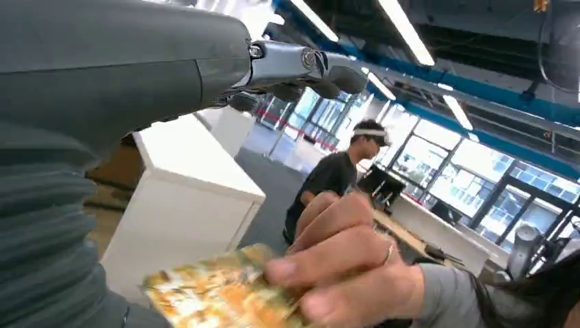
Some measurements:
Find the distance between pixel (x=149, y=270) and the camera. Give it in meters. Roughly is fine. Approx. 0.46 metres
